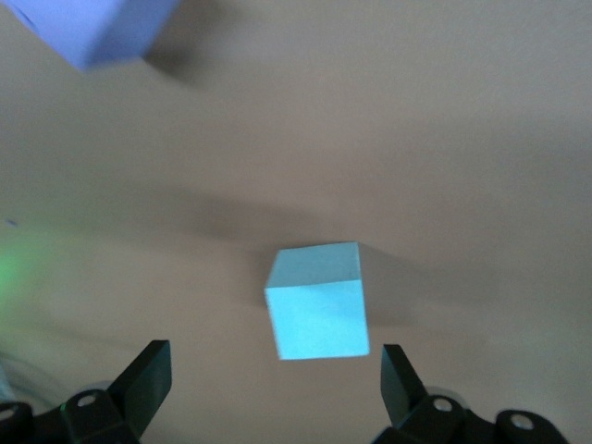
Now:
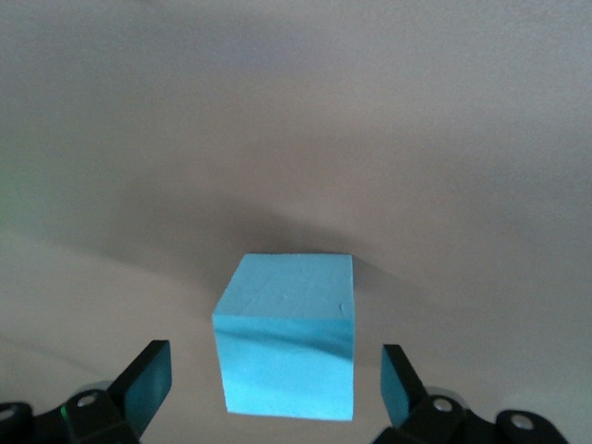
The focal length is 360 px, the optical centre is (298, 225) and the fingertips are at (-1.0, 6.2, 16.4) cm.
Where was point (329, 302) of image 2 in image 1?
[343, 273]
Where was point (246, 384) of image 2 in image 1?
[293, 336]
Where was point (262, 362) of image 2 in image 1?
[303, 319]
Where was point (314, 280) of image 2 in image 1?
[331, 261]
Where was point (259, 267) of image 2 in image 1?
[292, 257]
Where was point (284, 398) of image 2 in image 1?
[321, 343]
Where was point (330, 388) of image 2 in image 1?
[352, 332]
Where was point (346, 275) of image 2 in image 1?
[353, 254]
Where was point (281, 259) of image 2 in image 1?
[307, 250]
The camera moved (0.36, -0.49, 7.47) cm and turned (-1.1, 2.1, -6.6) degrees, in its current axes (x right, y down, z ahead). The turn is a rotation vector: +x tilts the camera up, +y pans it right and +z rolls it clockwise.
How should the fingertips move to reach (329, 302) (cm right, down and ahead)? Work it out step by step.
Same point in image 1: (343, 273)
Lens distortion: small
Corrected for the turn = (343, 273) rotated by (1.1, -2.1, 6.6) degrees = (324, 270)
Shift in y = 270 - 302 = -32 px
Pixels from centre = 270 - 225 = 45 px
Depth = (focal length * move down - pixels from centre * move ahead) / shift = (360 * (-0.49) - 45 * 7.47) / (-32) = (-176.4 - 336.15) / (-32) = -512.55 / (-32) = 16.0 cm
Right of the camera = (x - centre x) * depth / focal length = (329 - 298) * 16.0 / 360 = 1.4 cm
Down from the camera = (y - centre y) * depth / focal length = (302 - 225) * 16.0 / 360 = 3.4 cm
From the fingertips = (right, down, depth) - fingertips = (1.4, 3.4, 16.0) - (-1.0, 6.2, 16.4) = (2.4, -2.8, -0.4) cm
Between the fingers? no
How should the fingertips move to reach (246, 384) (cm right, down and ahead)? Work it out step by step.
Same point in image 1: (293, 336)
Lens distortion: small
Corrected for the turn = (293, 336) rotated by (1.1, -2.1, 6.6) degrees = (268, 327)
Shift in y = 327 - 384 = -57 px
Pixels from centre = 327 - 225 = 102 px
Depth = (focal length * move down - pixels from centre * move ahead) / shift = (360 * (-0.49) - 102 * 7.47) / (-57) = (-176.4 - 761.94) / (-57) = -938.34 / (-57) = 16.5 cm
Right of the camera = (x - centre x) * depth / focal length = (246 - 298) * 16.5 / 360 = -2.4 cm
Down from the camera = (y - centre y) * depth / focal length = (384 - 225) * 16.5 / 360 = 7.3 cm
From the fingertips = (right, down, depth) - fingertips = (-2.4, 7.3, 16.5) - (-1.0, 6.2, 16.4) = (-1.4, 1.1, 0.1) cm
Between the fingers? maybe
